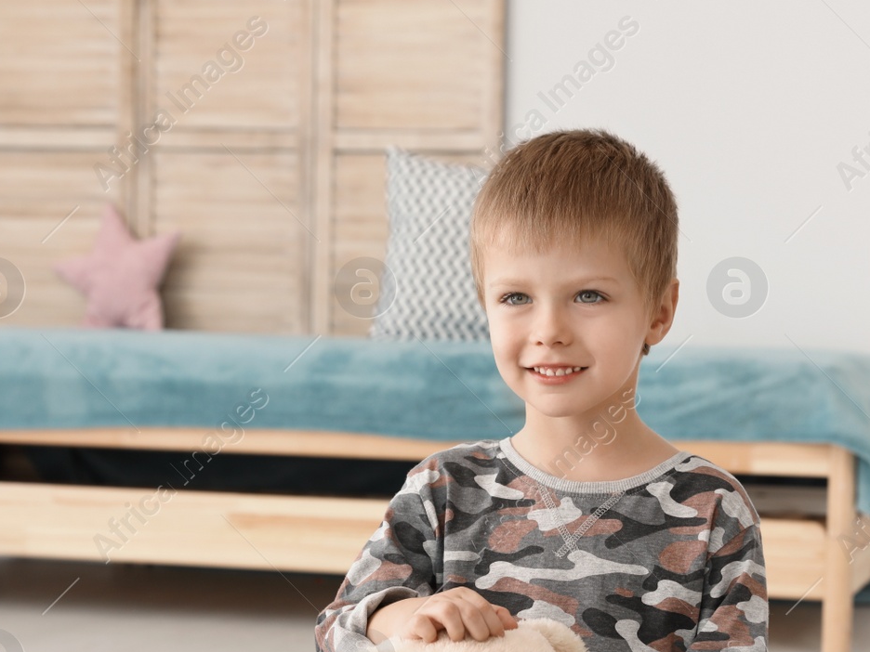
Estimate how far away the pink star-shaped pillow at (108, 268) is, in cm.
295.1
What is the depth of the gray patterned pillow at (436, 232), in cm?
266.0
